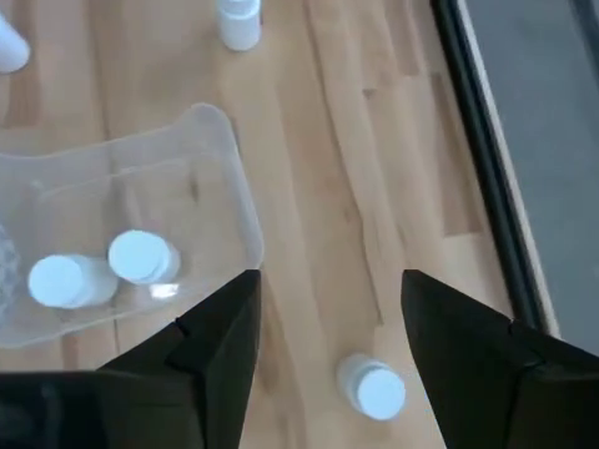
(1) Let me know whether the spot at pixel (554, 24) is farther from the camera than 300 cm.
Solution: No.
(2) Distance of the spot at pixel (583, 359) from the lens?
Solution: Its depth is about 6.0 cm.
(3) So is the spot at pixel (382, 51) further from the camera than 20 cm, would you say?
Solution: Yes.
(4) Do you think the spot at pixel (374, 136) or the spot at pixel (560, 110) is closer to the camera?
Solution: The spot at pixel (374, 136) is closer.
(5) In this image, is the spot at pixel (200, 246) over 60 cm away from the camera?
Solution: No.
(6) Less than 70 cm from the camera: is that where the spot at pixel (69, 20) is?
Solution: Yes.
